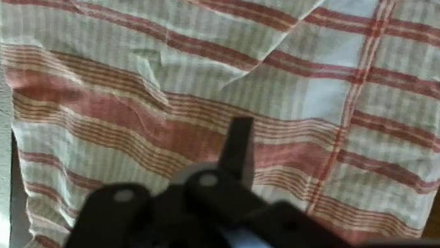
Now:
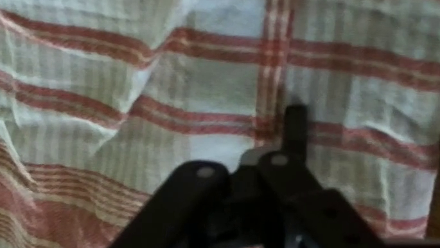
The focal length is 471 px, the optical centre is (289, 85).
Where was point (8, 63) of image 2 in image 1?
[164, 18]
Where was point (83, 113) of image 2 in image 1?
[223, 58]
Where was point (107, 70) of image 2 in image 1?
[248, 30]
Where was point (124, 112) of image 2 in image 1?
[260, 59]
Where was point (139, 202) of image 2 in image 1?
[262, 124]
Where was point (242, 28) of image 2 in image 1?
[361, 11]
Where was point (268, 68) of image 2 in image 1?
[371, 38]
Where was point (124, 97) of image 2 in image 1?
[264, 49]
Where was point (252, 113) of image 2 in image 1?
[355, 66]
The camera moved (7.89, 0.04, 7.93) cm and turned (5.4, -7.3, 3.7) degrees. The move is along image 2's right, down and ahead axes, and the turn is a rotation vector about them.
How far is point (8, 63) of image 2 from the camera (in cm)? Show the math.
Same point in image 1: (164, 18)
Lens distortion: small
Without the rotation = (164, 18) rotated by (-5.4, 7.3, -3.7) degrees = (225, 70)
Parallax in x = 225 - 8 = 217 px
Pixels from centre = 225 - 289 = -64 px
Depth = (focal length * move right - pixels from centre * move ahead) / parallax = (471 * 7.89 - (-64) * 7.93) / 217 = (3716.19 - (-507.52)) / 217 = 4223.71 / 217 = 19.5 cm
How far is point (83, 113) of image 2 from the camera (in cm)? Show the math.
Same point in image 1: (223, 58)
Lens distortion: small
Without the rotation = (223, 58) rotated by (-5.4, 7.3, -3.7) degrees = (283, 105)
Parallax in x = 283 - 83 = 200 px
Pixels from centre = 283 - 289 = -6 px
Depth = (focal length * move right - pixels from centre * move ahead) / parallax = (471 * 7.89 - (-6) * 7.93) / 200 = (3716.19 - (-47.58)) / 200 = 3763.77 / 200 = 18.8 cm
